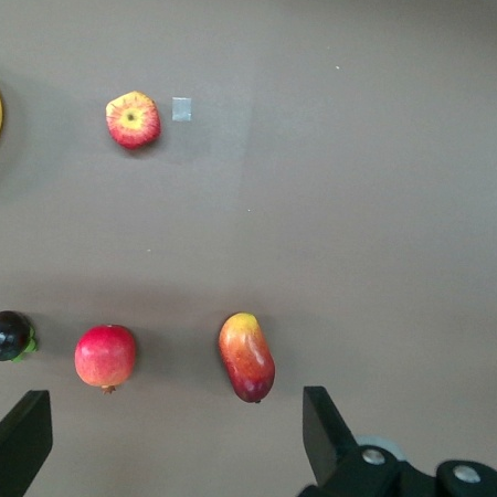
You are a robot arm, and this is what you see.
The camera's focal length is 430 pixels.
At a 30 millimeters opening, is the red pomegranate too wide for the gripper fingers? yes
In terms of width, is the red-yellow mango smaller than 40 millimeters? no
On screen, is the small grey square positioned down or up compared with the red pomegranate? up
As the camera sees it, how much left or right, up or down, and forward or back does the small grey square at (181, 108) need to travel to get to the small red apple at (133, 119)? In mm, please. left 54 millimeters, then down 31 millimeters, then back 60 millimeters
